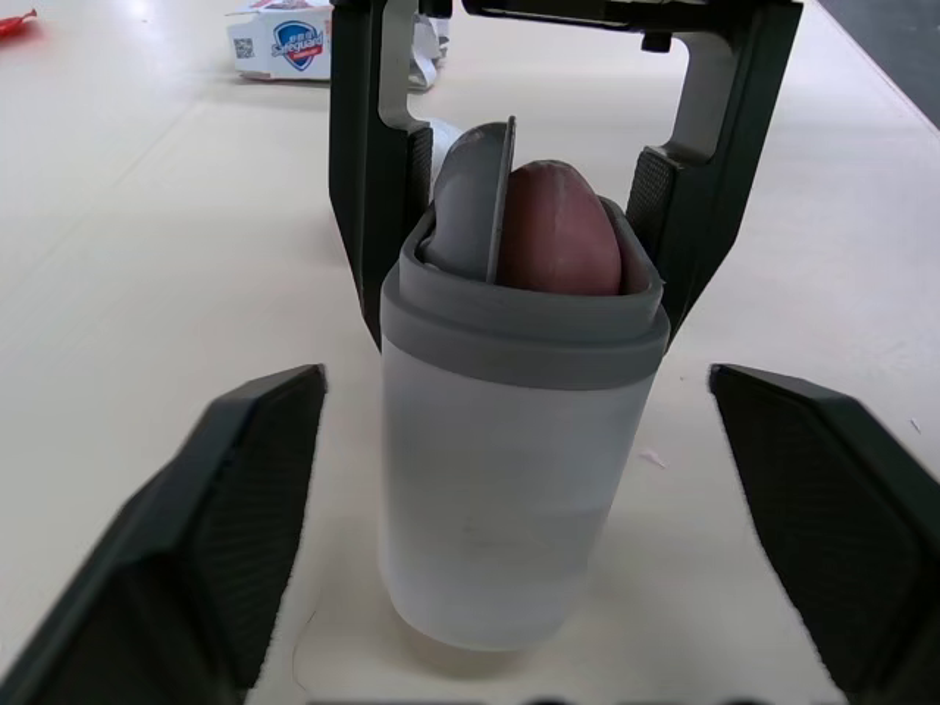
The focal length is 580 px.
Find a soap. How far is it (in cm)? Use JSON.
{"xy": [557, 228], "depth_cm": 8.4}
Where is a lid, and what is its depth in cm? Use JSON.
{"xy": [473, 200], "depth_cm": 8.3}
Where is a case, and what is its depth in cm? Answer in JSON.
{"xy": [507, 485], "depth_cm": 8.9}
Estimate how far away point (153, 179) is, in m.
0.28
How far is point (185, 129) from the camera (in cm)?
31.0
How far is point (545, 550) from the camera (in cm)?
9.8
